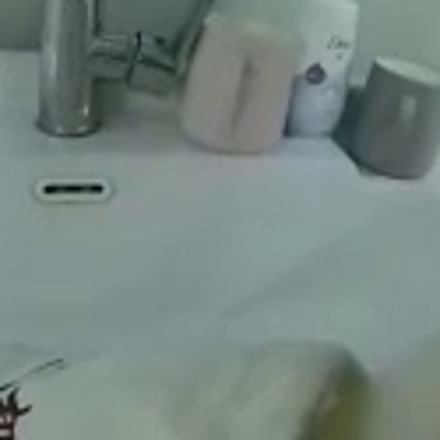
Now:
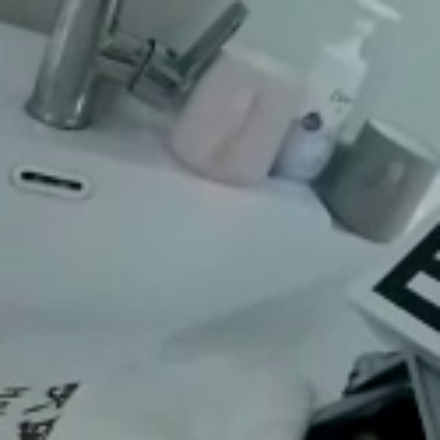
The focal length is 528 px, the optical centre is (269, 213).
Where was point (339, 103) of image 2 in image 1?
[339, 50]
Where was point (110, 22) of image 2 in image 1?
[93, 25]
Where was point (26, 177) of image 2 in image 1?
[49, 191]
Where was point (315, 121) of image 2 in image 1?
[318, 73]
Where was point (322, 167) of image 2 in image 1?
[336, 117]
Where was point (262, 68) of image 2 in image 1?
[251, 33]
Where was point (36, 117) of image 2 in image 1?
[48, 132]
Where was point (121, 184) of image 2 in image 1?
[140, 177]
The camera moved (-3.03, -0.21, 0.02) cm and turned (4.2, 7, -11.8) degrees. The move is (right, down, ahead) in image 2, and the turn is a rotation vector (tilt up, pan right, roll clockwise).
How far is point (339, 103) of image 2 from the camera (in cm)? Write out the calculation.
Match in image 1: (339, 50)
Lens distortion: too large to triangulate
Depth ≈ 42.8 cm
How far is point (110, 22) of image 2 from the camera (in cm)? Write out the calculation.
Match in image 1: (93, 25)
Lens distortion: too large to triangulate
Depth ≈ 34.4 cm
